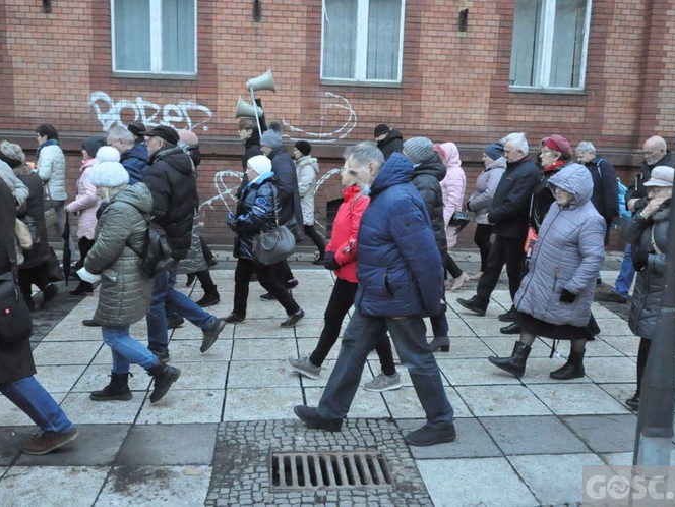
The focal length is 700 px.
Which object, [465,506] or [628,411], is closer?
[465,506]

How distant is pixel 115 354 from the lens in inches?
195

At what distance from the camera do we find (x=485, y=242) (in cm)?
816

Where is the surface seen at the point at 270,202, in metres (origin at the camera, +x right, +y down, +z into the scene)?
(-0.60, -0.46, 6.29)

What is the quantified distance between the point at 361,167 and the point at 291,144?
6.23 metres

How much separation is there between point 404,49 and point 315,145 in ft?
6.44

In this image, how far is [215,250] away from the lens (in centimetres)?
1049

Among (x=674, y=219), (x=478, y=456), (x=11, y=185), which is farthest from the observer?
(x=11, y=185)

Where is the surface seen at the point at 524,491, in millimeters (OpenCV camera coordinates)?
(1029, 1310, 3879)

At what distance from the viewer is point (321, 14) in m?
10.3

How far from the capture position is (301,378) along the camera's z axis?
5505 millimetres

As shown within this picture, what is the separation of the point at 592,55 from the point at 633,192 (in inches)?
139

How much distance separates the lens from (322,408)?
14.9 ft

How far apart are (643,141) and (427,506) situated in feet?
29.1

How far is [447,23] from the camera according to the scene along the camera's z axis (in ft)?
34.5

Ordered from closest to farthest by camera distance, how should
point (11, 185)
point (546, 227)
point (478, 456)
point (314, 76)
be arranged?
point (478, 456)
point (546, 227)
point (11, 185)
point (314, 76)

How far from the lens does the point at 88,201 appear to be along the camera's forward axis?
7.68m

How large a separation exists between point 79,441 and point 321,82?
7.30 metres

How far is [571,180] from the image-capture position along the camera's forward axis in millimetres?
5110

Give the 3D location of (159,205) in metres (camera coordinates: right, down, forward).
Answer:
(-1.46, -0.40, 5.73)

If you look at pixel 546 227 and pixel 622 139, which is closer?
pixel 546 227

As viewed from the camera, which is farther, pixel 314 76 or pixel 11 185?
pixel 314 76

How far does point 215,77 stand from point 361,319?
688 centimetres
